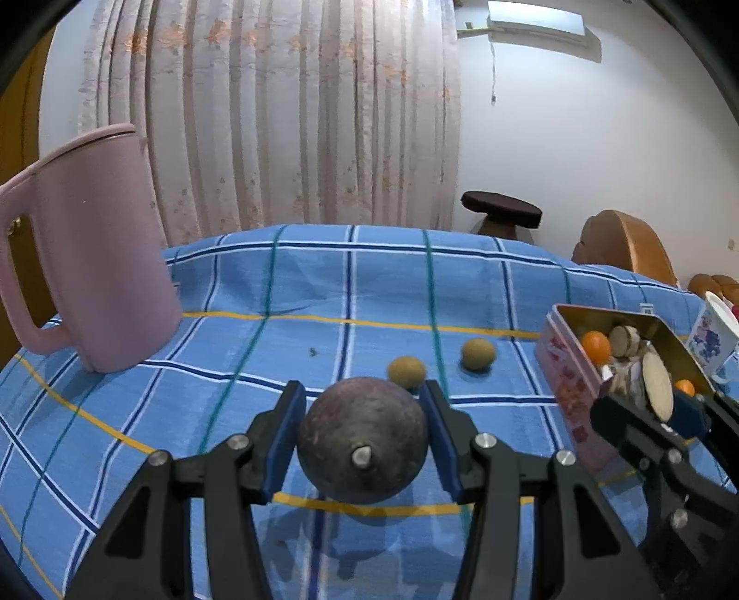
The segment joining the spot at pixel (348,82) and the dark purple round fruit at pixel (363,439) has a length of 52.4 inches.
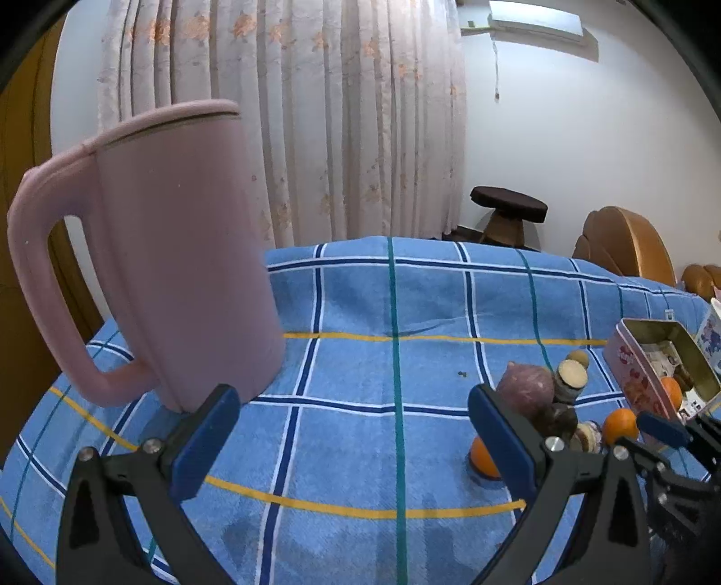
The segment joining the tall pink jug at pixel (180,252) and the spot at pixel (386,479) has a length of 7.2 inches.
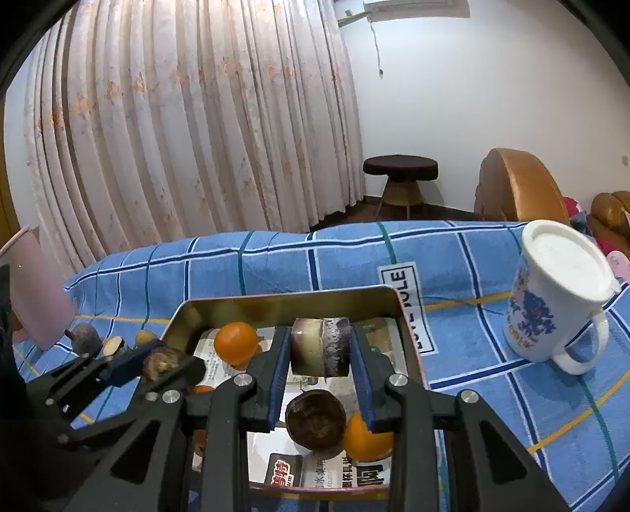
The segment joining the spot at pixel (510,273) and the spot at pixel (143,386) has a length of 12.8 inches.
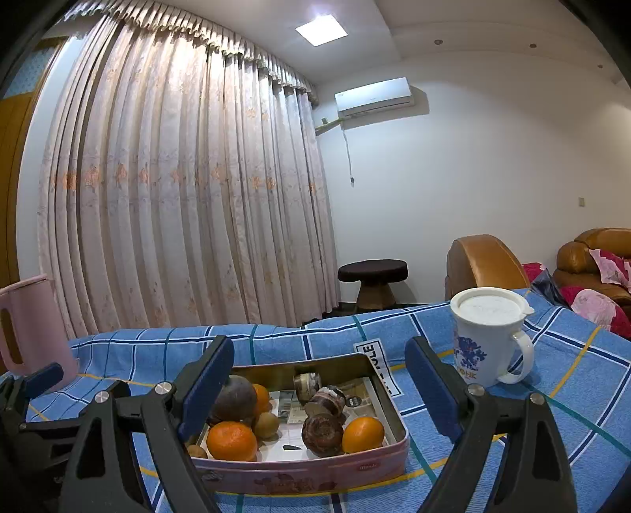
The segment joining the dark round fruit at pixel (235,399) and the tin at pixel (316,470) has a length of 3.9 inches.
